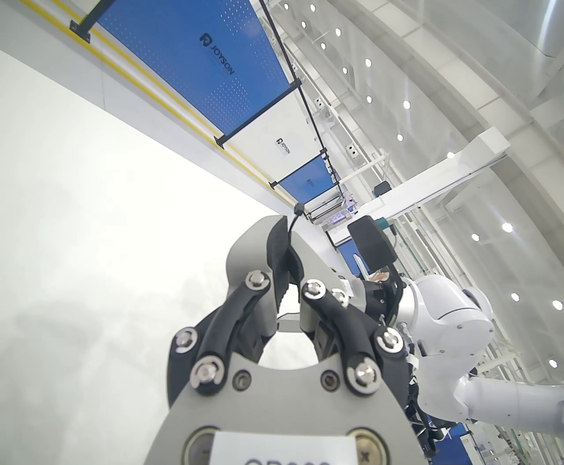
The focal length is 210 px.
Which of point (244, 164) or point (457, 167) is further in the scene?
point (457, 167)

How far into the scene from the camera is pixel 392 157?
5.465m

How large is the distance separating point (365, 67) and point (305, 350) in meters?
6.547

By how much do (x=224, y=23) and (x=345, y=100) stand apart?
5.120 m

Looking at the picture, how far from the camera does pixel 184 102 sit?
200.1 centimetres

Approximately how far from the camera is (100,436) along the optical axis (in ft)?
0.479

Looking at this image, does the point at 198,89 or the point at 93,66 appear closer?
the point at 93,66

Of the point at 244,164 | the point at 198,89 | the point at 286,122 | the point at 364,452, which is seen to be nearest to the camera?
the point at 364,452

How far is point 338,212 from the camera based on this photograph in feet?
17.879

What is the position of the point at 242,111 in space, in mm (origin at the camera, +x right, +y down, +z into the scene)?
(-494, -1338, 2290)

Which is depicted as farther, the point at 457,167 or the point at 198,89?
the point at 457,167

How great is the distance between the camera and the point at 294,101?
248.5 centimetres

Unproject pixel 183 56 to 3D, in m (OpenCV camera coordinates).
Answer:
(-0.848, -1.444, 1.635)

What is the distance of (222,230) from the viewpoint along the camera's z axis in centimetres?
46.7

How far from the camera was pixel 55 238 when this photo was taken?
0.189 meters

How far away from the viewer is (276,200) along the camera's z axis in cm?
383.0

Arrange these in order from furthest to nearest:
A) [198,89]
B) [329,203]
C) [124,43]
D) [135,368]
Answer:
1. [329,203]
2. [198,89]
3. [124,43]
4. [135,368]

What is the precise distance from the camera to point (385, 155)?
533.3 cm

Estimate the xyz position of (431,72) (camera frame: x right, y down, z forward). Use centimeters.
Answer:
(272.3, -302.9, 373.5)

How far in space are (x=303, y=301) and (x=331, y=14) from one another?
7479mm

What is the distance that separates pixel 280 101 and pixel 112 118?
2486 millimetres

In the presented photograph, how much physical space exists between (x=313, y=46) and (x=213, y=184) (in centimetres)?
710.6

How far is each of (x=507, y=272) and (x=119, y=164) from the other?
653.0 centimetres
